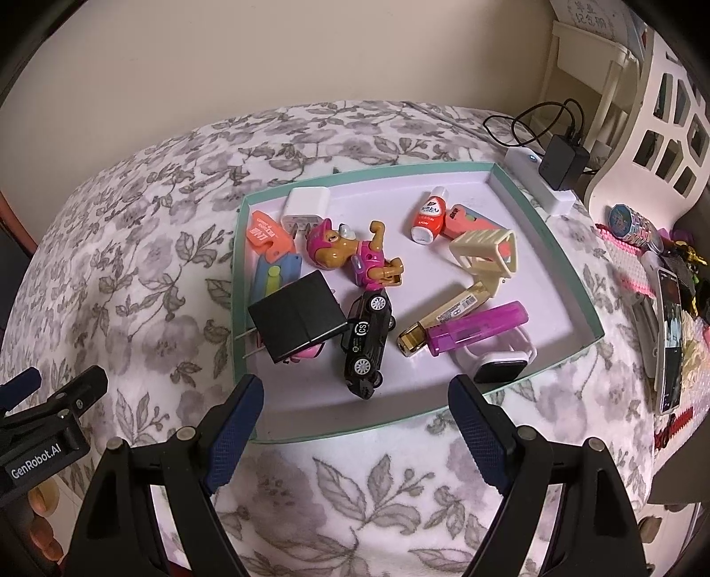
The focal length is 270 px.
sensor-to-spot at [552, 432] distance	6 in
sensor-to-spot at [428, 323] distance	7 in
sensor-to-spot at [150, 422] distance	7 in
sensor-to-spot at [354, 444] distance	7 in
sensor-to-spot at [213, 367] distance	8 in
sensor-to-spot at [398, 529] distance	5 in
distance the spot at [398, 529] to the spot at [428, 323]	6 in
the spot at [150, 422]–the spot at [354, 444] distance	7 in
